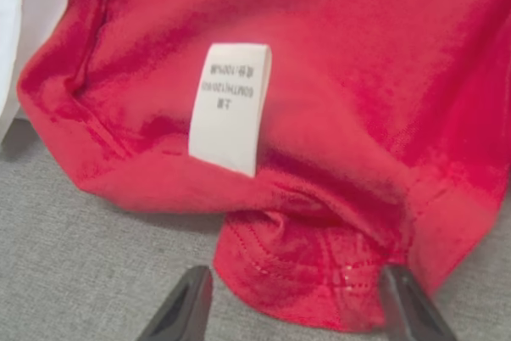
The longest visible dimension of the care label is 31 millimeters.
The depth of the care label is 107 millimeters.
